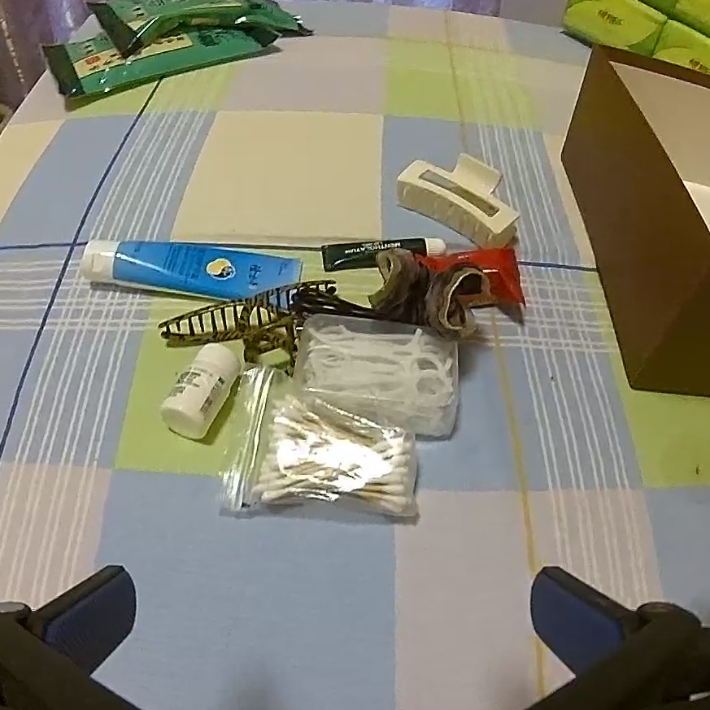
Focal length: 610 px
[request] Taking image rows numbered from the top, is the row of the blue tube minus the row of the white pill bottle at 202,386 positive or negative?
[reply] negative
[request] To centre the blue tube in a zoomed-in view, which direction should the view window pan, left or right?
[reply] left
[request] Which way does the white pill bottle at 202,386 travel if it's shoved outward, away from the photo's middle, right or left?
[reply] left
